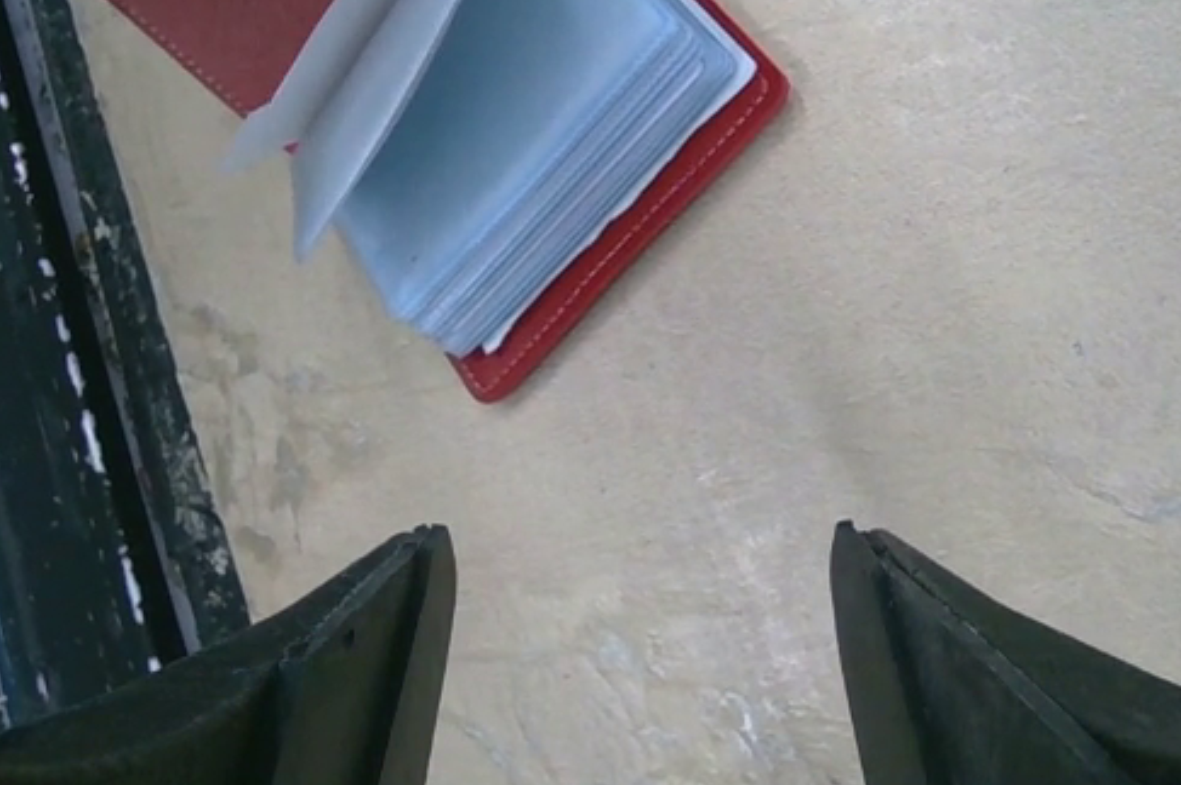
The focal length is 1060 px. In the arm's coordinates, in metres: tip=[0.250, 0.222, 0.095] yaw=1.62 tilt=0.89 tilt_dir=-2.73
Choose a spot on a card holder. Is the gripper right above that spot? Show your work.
Card holder: at (498, 204)
Where the gripper would land: (805, 445)
Gap right in the picture ~ -0.063 m
Gap up in the picture ~ 0.052 m
Picture right, in the arm's axes = (cos(yaw), sin(yaw)) = (cos(1.62), sin(1.62)) = (-0.049, 0.999)
Picture up, in the arm's axes = (-sin(yaw), cos(yaw)) = (-0.999, -0.049)
Move = gap right * picture right + gap up * picture up = -0.063 * (-0.049, 0.999) + 0.052 * (-0.999, -0.049) = (-0.049, -0.065) m
New position = tip + move = (0.250, 0.222) + (-0.049, -0.065) = (0.201, 0.157) m
Distance to move = sqrt((-0.049)**2 + (-0.065)**2) = 0.081 m
Lined up (within 0.02 m)? 0.081 >= 0.02, so no
